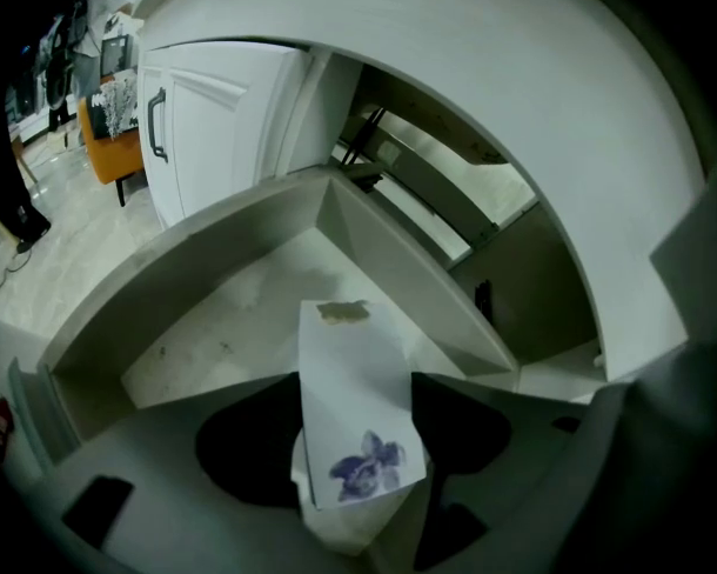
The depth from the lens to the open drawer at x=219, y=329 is 9.9 cm.
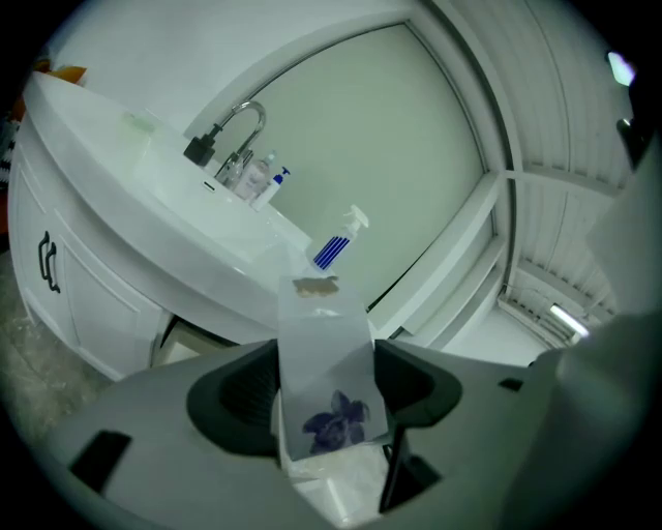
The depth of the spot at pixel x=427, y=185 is 93.3 cm.
